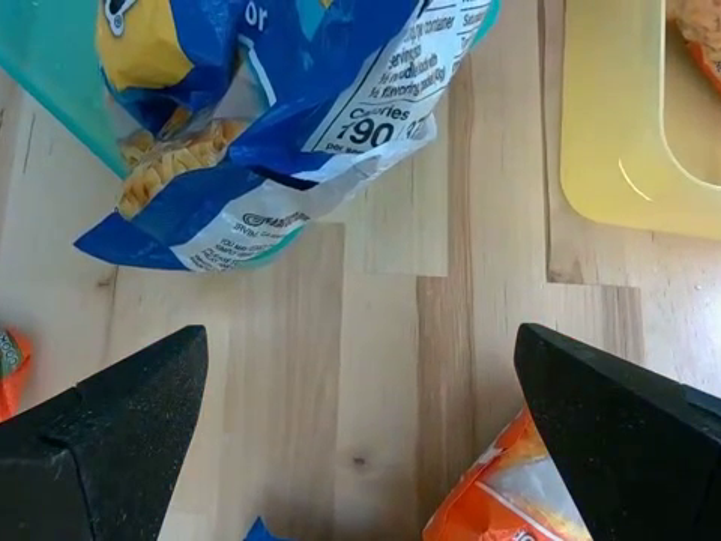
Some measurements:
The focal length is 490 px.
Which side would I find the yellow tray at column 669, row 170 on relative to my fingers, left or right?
Right

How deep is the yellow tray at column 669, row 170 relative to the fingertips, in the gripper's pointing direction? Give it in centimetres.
5.6 centimetres

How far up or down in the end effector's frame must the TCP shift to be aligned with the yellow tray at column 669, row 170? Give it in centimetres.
Up: 3.2 centimetres

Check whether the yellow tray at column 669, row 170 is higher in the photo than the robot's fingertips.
Yes

